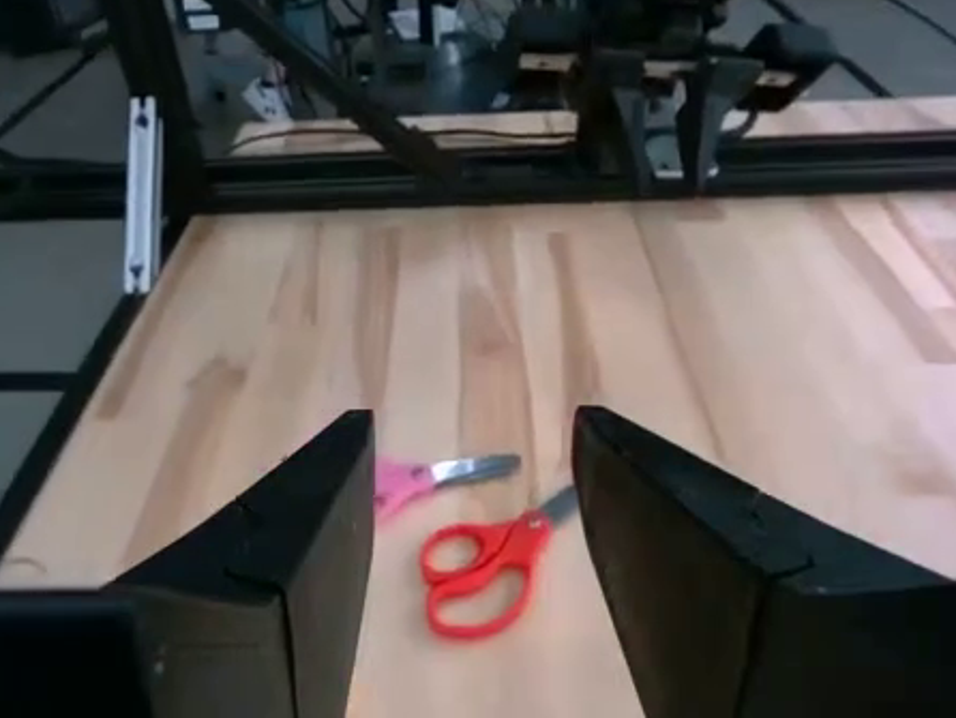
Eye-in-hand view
Measured sideways from the fingers, the position of the red scissors at (513, 543) is 3.3 cm to the right.
The depth of the red scissors at (513, 543) is 33.5 cm.
Going by the hand-eye camera, the hand must shift toward the red scissors at (513, 543) down.
